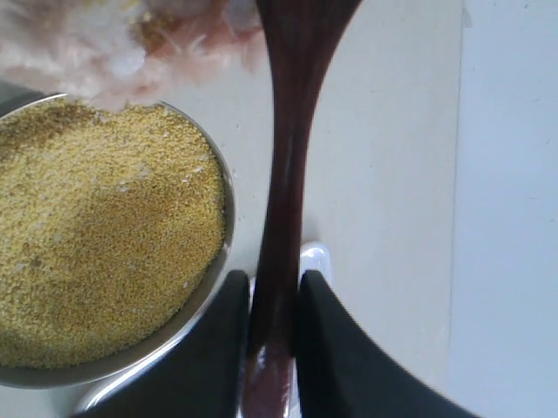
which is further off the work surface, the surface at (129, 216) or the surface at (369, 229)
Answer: The surface at (129, 216).
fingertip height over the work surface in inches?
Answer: Roughly 7.5 inches.
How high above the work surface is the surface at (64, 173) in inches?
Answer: Roughly 2.3 inches.
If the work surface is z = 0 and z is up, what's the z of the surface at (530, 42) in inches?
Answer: Roughly 3.3 inches.
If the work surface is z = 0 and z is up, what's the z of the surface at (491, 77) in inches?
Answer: Roughly 1.8 inches.
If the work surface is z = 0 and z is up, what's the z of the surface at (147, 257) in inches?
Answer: Roughly 2.2 inches.
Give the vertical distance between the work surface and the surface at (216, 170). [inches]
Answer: Roughly 2.7 inches.
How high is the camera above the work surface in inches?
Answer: Roughly 10.4 inches.
